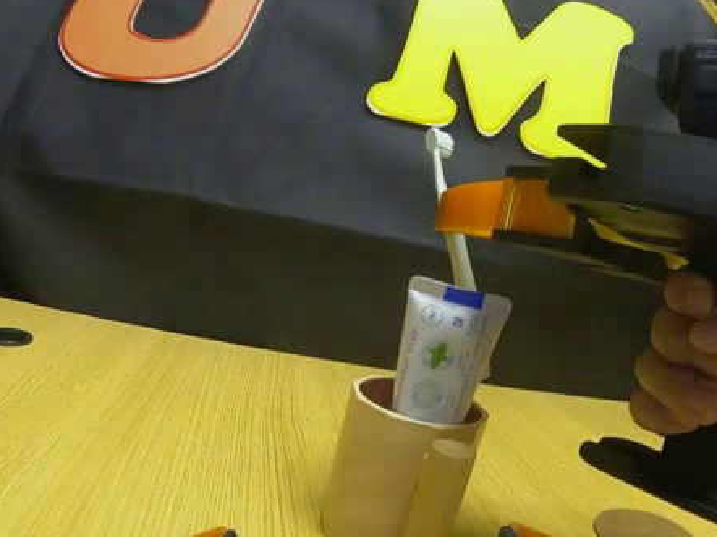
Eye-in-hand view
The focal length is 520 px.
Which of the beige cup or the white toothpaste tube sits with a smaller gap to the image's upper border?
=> The white toothpaste tube.
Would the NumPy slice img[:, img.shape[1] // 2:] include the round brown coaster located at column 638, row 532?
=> Yes.
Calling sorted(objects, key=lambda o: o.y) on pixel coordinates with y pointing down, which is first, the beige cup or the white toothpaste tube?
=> The white toothpaste tube.
